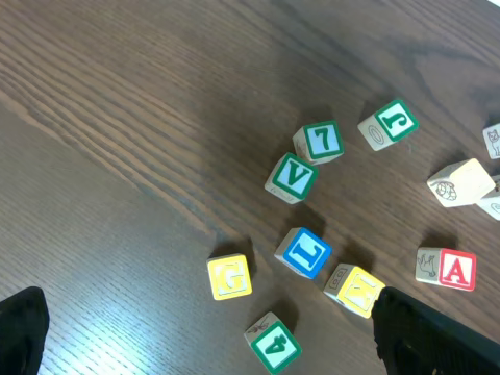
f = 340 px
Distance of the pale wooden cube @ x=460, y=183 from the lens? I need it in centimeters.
It's roughly 28.0 centimeters from the lens.

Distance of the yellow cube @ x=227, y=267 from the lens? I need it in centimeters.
It's roughly 26.3 centimeters from the lens.

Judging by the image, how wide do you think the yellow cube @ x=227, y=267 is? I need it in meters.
About 0.030 meters across.

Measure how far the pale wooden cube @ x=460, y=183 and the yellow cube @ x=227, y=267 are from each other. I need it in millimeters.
About 207 millimeters, straight-line.

